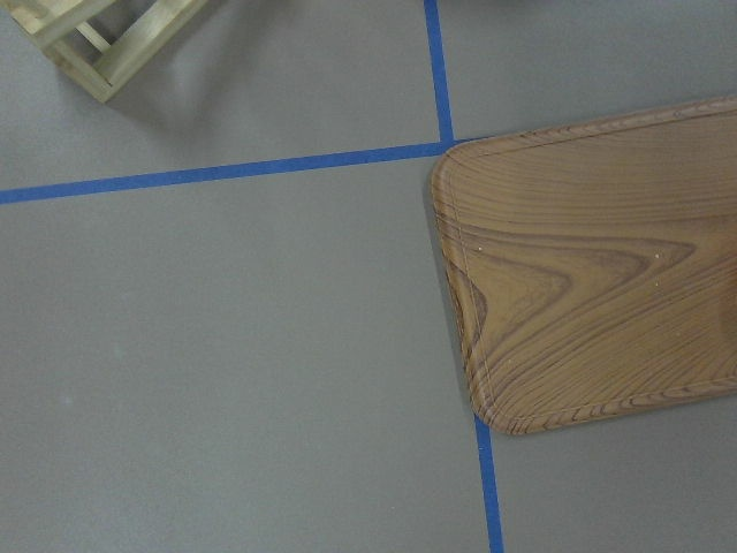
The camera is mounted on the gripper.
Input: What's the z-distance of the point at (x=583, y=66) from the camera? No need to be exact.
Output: ~41 centimetres.
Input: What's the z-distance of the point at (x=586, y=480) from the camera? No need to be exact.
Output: ~39 centimetres.
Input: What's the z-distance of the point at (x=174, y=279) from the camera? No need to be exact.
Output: ~40 centimetres.
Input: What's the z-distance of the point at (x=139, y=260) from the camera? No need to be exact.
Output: ~40 centimetres.
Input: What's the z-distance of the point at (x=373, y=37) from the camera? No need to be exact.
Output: ~41 centimetres.
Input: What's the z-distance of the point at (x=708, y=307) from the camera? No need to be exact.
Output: ~39 centimetres.
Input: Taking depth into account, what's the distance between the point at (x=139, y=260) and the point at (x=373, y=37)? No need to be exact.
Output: ~25 centimetres.
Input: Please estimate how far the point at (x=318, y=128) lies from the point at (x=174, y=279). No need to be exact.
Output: ~16 centimetres.
